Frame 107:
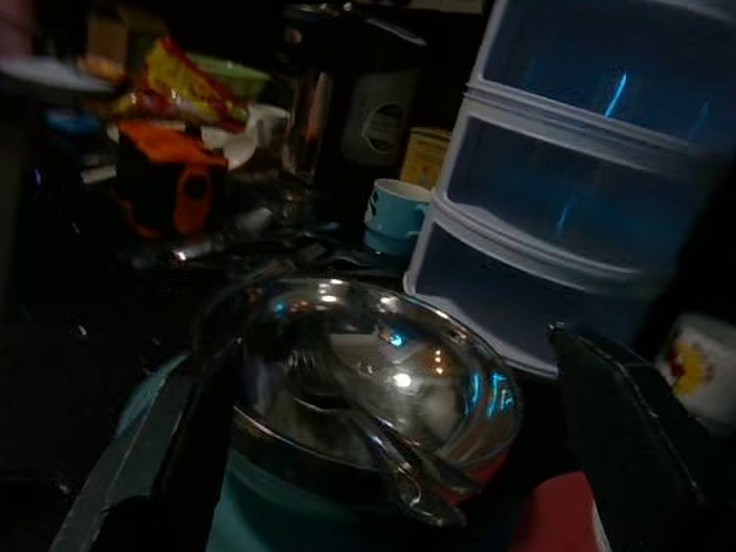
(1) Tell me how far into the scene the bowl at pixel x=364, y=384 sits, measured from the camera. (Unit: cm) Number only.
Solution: 31.6
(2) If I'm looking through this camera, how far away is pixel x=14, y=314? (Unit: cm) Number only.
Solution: 37.2
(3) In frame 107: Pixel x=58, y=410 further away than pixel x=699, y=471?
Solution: yep
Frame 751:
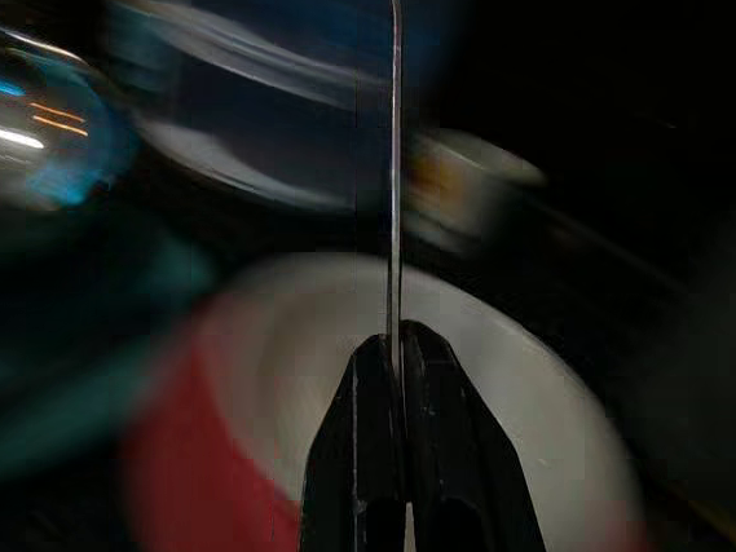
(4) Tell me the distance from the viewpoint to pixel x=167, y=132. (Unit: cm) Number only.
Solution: 41.6
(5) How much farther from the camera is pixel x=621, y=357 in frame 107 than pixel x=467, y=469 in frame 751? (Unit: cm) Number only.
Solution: 2.2
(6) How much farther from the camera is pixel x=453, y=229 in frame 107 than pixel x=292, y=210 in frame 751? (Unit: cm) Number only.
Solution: 7.2
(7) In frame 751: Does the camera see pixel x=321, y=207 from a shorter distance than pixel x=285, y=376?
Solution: nope
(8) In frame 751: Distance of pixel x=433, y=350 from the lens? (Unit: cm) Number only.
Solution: 9.0
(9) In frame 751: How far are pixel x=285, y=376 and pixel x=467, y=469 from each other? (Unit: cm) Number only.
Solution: 15.3
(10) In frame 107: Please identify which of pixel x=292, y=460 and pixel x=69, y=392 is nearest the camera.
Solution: pixel x=292, y=460
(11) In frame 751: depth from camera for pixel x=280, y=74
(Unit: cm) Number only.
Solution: 38.4
